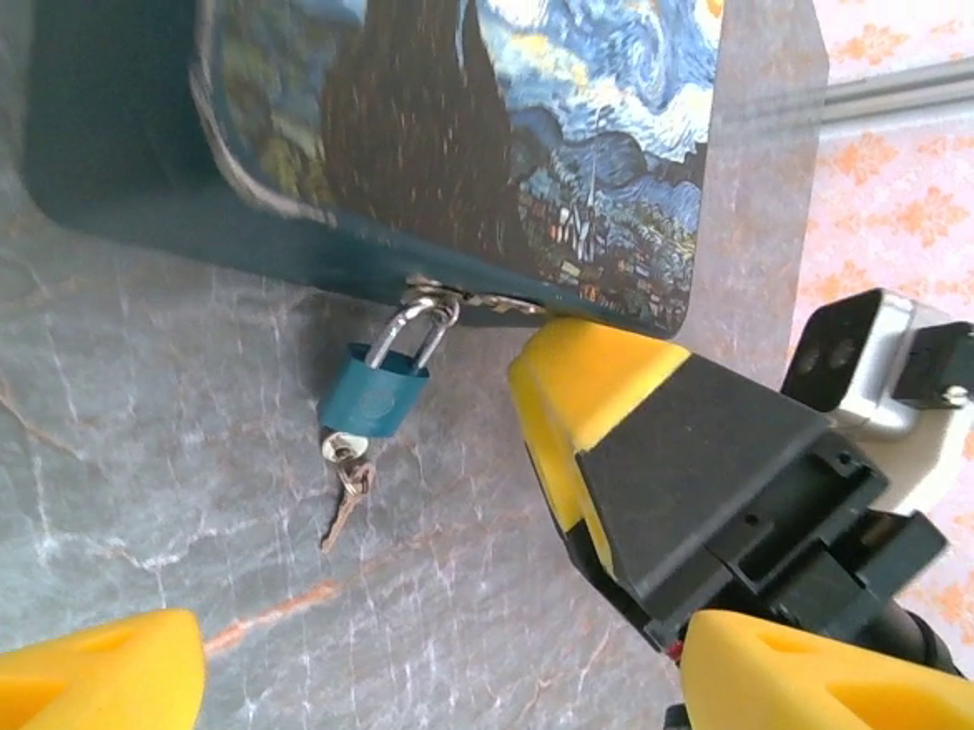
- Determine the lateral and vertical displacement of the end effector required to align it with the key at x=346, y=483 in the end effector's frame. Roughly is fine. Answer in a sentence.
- Aligning the claw with the key at x=346, y=483 in the tool frame takes 30 millimetres left and 41 millimetres down.
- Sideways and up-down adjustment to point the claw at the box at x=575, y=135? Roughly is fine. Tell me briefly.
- 29 millimetres right and 62 millimetres up, then it's aligned.
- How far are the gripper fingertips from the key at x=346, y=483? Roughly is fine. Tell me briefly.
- 116 millimetres.
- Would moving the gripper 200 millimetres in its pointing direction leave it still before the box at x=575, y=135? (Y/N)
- N
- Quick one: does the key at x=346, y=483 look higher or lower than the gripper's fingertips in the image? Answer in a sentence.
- The key at x=346, y=483 is higher in the image.
